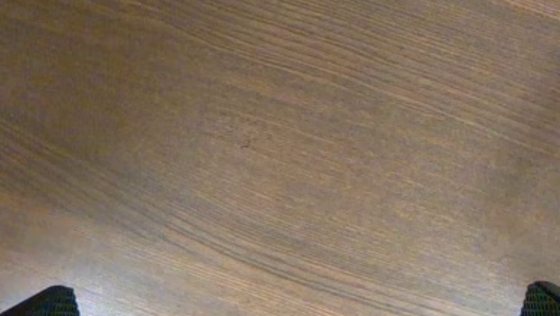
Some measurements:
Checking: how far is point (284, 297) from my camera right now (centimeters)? about 39.1cm
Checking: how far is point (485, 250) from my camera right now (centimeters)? about 36.9cm
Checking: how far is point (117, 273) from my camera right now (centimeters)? about 40.8cm
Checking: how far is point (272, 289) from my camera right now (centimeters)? about 39.2cm
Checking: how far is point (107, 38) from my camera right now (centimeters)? about 40.3cm
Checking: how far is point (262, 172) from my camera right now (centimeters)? about 39.0cm
